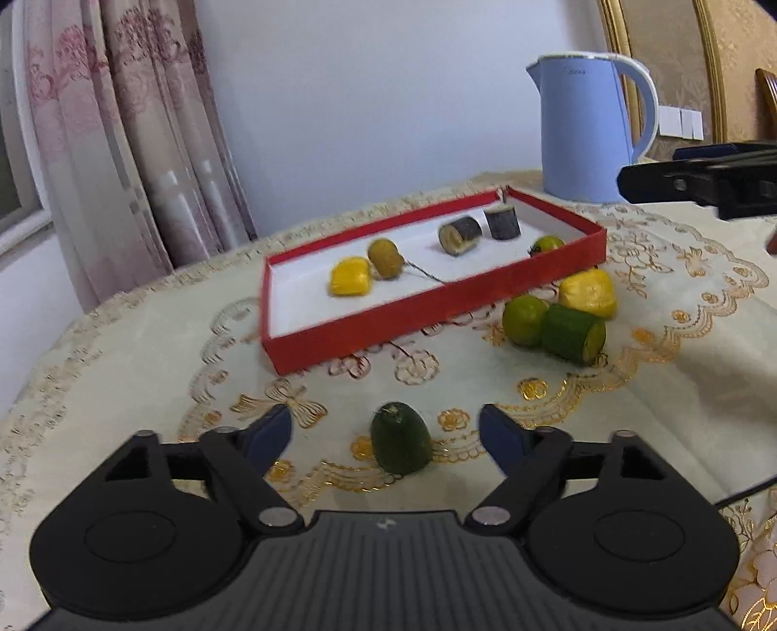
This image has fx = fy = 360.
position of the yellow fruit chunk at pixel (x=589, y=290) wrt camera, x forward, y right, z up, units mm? 240, 152, 24
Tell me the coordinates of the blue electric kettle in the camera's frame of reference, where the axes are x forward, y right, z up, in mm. 405, 286, 274
